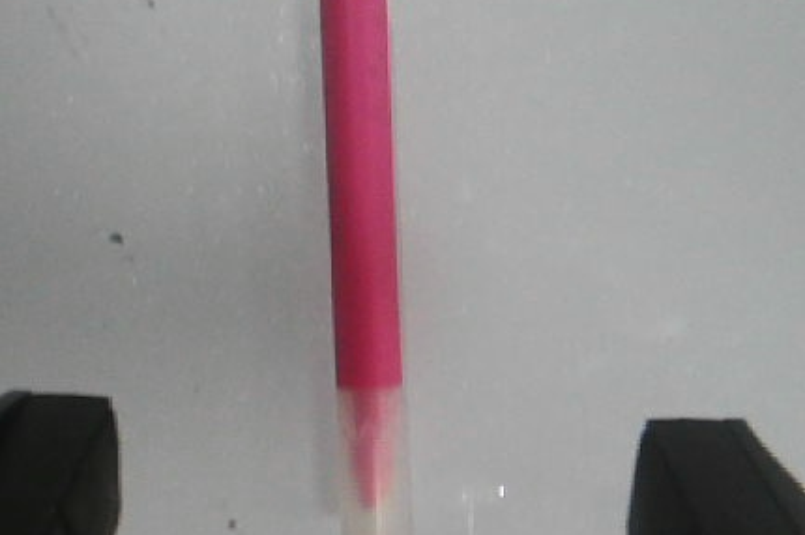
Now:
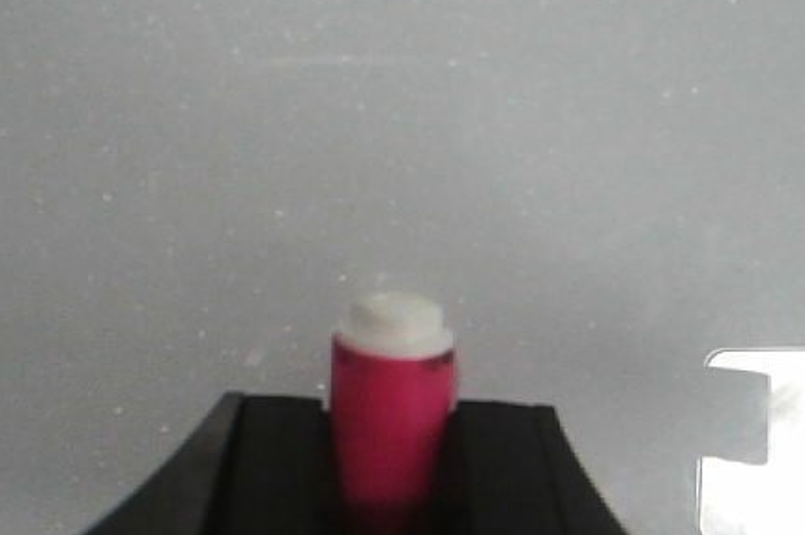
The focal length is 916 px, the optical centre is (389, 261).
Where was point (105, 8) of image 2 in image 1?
out of view
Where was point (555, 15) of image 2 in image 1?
out of view
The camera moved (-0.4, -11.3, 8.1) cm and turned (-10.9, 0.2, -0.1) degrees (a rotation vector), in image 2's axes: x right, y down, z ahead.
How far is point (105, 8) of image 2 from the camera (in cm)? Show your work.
Match in image 1: out of view, so can't triangulate
Estimated depth ≈ 11.9 cm
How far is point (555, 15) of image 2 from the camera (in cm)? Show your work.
Match in image 1: out of view, so can't triangulate
Estimated depth ≈ 11.8 cm
